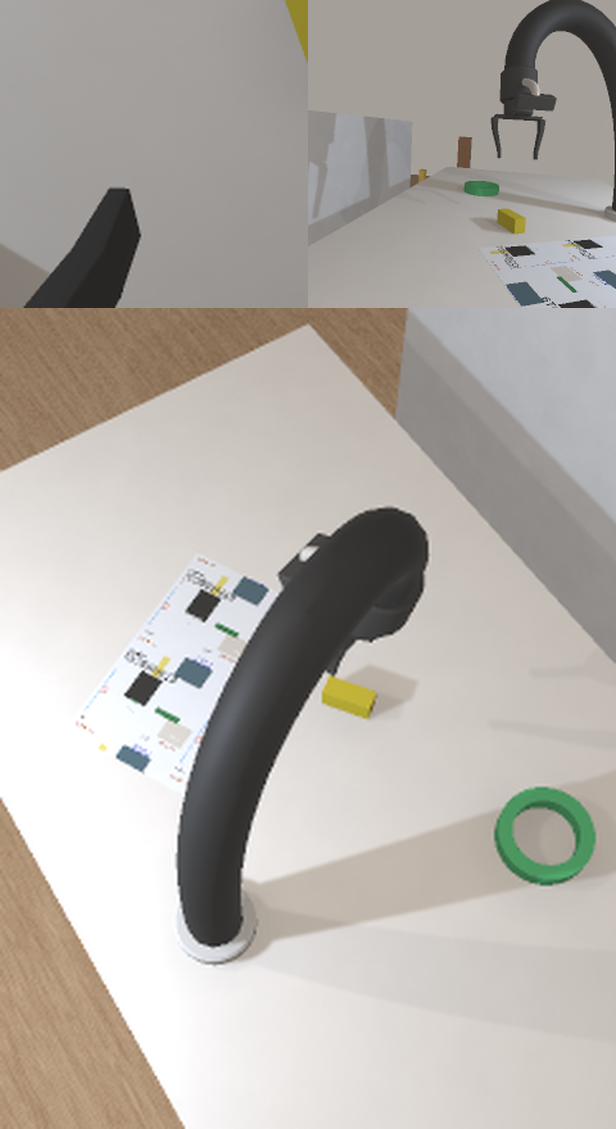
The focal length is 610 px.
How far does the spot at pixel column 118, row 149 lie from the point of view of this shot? 27.3 cm
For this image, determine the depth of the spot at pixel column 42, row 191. 29.5 cm
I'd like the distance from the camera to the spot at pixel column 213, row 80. 24.7 cm
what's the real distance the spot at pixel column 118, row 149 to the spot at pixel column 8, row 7 8.0 cm
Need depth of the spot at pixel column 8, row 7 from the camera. 25.8 cm
